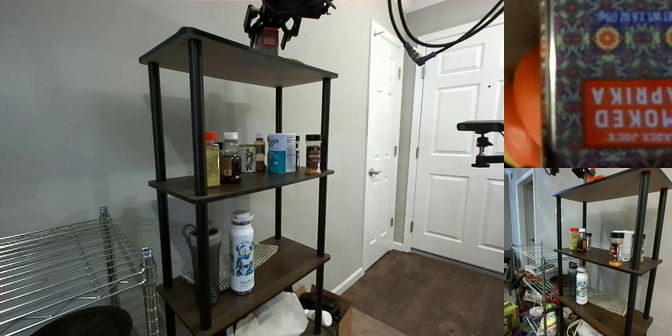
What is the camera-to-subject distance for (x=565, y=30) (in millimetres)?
133

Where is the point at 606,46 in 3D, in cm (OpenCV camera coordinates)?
(0.6, -1.2, 13.3)

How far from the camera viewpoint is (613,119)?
128 millimetres

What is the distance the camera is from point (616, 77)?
0.13 metres

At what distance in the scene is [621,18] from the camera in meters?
0.14

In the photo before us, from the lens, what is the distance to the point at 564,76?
130mm

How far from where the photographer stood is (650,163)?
126 mm

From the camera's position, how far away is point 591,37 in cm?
13.3

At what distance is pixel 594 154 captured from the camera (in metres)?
0.12

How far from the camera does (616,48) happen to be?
13.3cm

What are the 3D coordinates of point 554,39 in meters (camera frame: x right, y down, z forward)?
(-0.011, -0.015, 0.132)

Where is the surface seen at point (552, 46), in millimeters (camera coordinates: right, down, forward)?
(-12, -12, 132)
